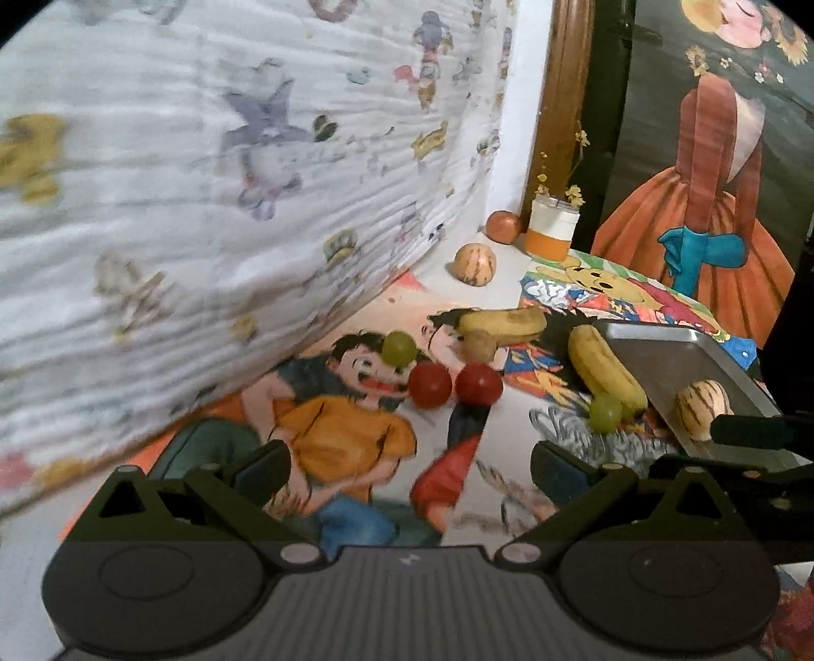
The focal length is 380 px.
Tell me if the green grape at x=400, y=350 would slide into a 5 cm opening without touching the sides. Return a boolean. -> True
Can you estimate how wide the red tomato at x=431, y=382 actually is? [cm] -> 2.9 cm.
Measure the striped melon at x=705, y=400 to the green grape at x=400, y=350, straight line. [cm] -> 24.3 cm.
